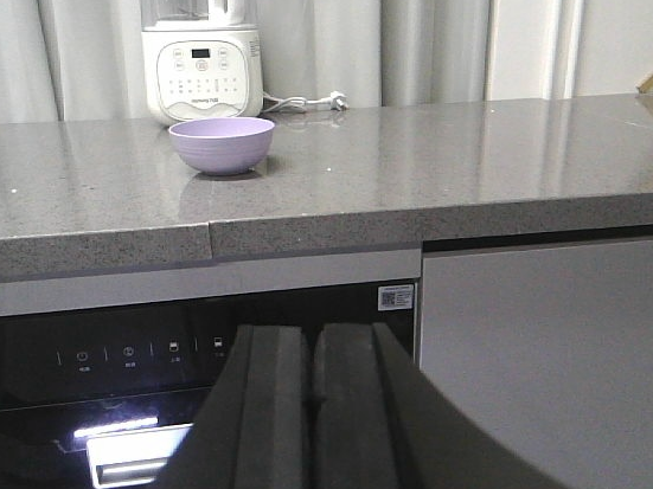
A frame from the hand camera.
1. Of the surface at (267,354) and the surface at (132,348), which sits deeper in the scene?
the surface at (132,348)
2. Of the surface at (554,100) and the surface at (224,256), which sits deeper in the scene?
the surface at (554,100)
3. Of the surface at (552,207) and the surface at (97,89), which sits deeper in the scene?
the surface at (97,89)
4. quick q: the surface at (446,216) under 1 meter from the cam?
yes
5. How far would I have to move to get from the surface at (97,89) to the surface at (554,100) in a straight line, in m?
roughly 0.922 meters
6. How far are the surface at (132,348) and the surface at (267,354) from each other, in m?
roughly 0.572 meters
